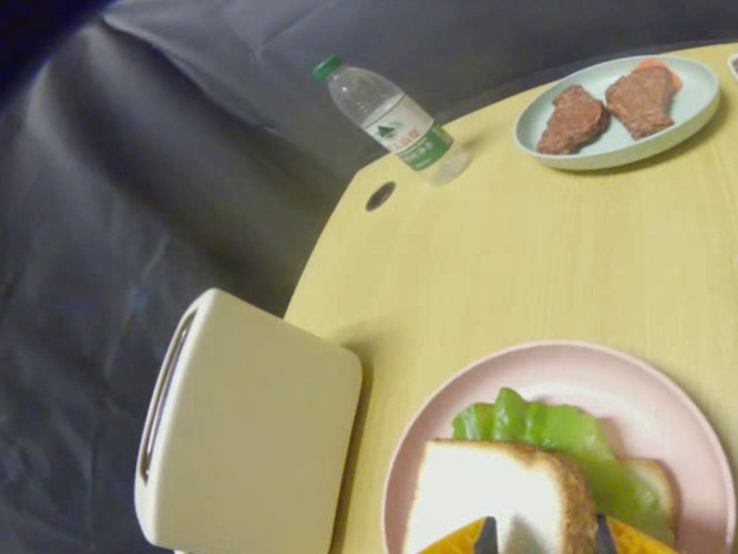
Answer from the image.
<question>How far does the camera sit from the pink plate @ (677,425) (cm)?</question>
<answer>14.1 centimetres</answer>
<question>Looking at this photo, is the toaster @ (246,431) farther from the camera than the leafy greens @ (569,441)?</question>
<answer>yes</answer>
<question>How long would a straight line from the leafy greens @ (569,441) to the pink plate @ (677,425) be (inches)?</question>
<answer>2.1 inches</answer>
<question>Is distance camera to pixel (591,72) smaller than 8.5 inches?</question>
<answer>no</answer>
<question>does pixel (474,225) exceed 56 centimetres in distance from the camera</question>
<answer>no</answer>
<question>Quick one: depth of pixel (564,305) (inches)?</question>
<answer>10.0 inches</answer>
